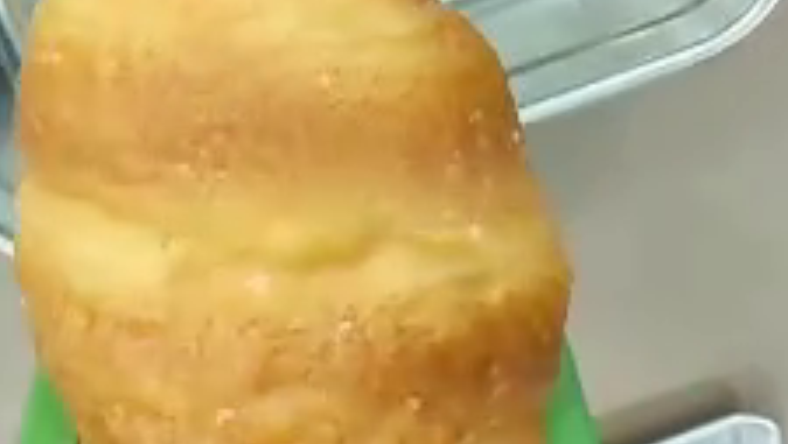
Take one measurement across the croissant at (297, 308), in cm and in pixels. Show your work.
True span ≈ 4.9 cm
Edge pixels: (38, 357), (564, 258)
Span in the image = √((564 − 38)² + (357 − 258)²) = 535 px
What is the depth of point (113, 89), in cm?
10.6
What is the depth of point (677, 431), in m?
0.37
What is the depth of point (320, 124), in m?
0.10
